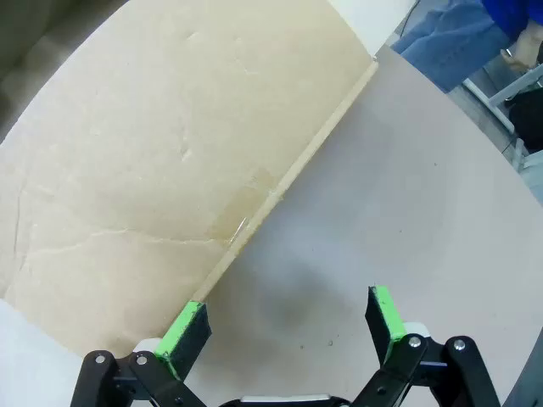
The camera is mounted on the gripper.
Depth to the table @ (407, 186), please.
around 285 millimetres
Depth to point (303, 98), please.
around 155 millimetres
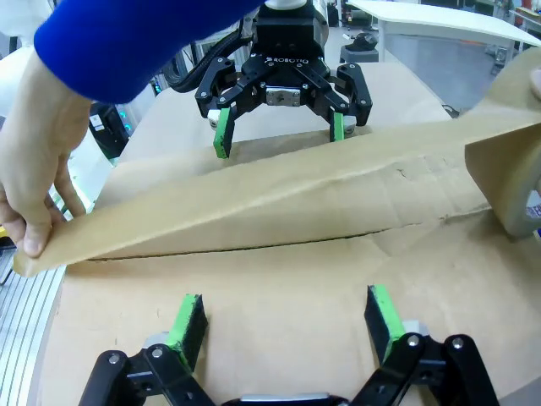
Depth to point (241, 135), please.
around 477 millimetres
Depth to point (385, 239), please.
around 301 millimetres
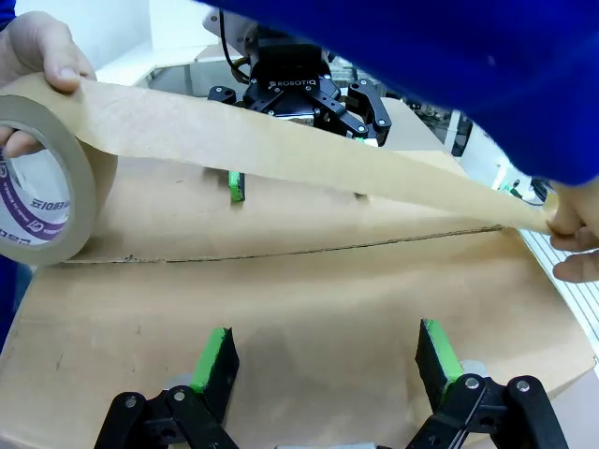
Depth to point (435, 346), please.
around 114 millimetres
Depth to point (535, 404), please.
around 72 millimetres
